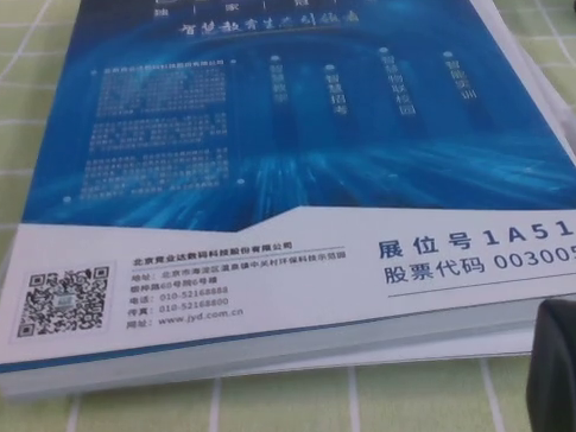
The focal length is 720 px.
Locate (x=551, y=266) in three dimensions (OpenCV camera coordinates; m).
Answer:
(0.088, 0.017, 0.240)

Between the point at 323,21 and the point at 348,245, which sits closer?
the point at 348,245

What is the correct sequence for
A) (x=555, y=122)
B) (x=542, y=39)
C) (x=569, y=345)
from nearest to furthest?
(x=569, y=345)
(x=555, y=122)
(x=542, y=39)

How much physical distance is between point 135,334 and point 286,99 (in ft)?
0.447

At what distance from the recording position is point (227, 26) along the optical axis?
0.375 meters

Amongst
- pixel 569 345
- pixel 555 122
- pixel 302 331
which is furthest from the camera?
pixel 555 122

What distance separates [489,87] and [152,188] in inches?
6.14

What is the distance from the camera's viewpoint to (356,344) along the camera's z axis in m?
0.239

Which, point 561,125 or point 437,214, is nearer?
point 437,214

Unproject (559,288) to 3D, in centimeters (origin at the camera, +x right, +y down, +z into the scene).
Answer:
(8.9, 2.4, 23.3)

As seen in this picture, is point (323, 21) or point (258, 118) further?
point (323, 21)

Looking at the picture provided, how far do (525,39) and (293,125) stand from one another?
0.205 meters

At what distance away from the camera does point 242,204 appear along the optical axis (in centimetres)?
27.1

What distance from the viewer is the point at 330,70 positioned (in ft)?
1.111

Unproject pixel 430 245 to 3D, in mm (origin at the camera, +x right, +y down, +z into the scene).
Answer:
(50, 10, 251)

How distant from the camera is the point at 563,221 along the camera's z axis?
25.5 centimetres

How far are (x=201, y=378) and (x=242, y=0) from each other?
232 millimetres

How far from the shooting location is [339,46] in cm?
35.5

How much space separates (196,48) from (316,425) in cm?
20.1

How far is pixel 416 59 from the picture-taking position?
13.45 inches

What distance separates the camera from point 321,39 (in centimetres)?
36.1

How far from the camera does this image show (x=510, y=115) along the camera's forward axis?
0.996ft

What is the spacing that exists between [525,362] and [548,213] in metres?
0.054
